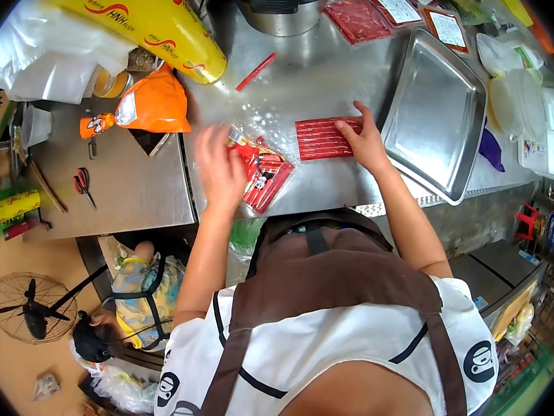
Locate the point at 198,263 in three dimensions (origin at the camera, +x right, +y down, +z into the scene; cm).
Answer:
(-13.3, 9.5, 34.0)

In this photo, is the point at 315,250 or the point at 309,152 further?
the point at 309,152

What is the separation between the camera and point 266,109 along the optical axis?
0.41m

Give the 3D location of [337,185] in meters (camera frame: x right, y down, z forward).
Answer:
(0.132, -0.048, 0.449)

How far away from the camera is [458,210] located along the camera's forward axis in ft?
4.34

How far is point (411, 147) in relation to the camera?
0.41 m

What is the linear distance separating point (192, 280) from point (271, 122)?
1.114ft

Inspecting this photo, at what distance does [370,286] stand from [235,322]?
0.15 metres

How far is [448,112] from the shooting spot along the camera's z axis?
0.38 metres

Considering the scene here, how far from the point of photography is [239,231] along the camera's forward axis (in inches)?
39.97

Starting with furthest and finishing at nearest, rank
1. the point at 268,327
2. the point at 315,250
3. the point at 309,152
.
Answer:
the point at 309,152, the point at 315,250, the point at 268,327

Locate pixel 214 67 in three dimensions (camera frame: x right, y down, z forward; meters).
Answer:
(-0.129, -0.293, 0.363)

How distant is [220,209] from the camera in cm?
34.3

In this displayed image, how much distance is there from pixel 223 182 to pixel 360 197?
0.39m

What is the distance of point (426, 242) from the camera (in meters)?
0.29

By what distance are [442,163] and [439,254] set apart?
275mm

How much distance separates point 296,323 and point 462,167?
0.55 meters

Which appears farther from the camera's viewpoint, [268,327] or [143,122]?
[143,122]

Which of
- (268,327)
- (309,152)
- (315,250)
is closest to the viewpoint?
(268,327)

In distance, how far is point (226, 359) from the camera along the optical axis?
6.63 inches

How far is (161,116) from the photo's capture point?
1.174ft

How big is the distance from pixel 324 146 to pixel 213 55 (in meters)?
0.29
